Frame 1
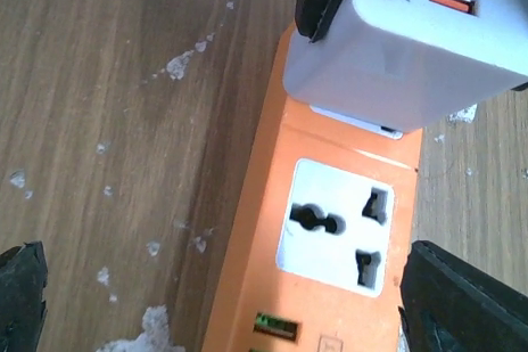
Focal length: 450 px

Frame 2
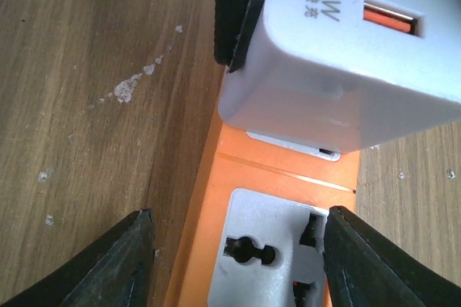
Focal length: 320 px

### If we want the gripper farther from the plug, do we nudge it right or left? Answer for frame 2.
left

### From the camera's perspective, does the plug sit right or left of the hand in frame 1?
right

